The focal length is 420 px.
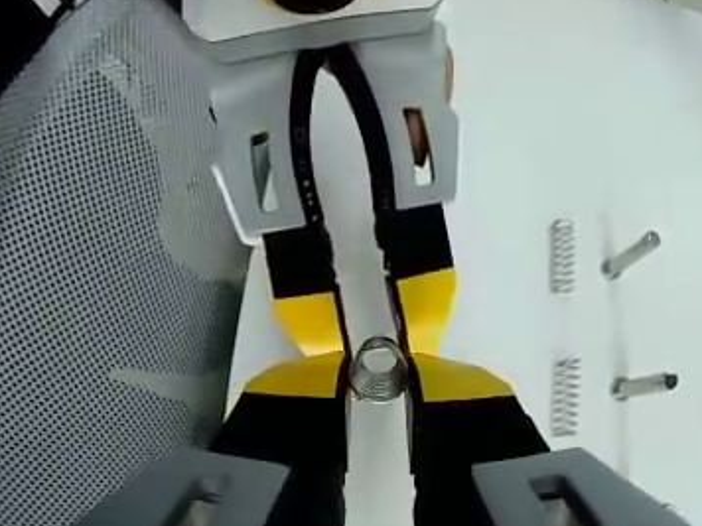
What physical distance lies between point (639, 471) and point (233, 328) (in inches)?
12.12

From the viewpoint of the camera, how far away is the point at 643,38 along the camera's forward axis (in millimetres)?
358

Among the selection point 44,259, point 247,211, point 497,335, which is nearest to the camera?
point 247,211

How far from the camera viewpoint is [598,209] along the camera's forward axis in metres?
0.285

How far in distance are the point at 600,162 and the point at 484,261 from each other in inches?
5.77

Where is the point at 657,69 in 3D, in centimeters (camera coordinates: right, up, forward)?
(34.7, 20.1, 34.0)

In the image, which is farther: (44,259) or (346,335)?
(44,259)

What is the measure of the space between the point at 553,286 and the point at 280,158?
0.217 m

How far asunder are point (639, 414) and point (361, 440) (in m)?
0.188

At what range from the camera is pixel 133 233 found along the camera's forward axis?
0.717ft

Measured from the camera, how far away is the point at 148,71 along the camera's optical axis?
0.688 ft

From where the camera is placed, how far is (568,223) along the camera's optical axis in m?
0.282

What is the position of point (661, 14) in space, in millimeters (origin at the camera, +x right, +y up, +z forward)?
(421, 311, 371)

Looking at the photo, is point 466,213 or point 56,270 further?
point 466,213

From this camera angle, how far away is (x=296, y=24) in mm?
100

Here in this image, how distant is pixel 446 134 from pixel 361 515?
0.693 ft

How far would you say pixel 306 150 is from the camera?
133 millimetres

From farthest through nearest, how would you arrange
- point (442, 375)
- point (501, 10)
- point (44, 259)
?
point (501, 10)
point (44, 259)
point (442, 375)

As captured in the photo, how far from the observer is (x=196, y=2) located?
0.080 meters

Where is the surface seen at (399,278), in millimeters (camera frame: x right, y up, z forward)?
(16, -5, 140)

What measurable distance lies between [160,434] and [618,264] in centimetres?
32.4

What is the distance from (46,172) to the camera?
0.165m
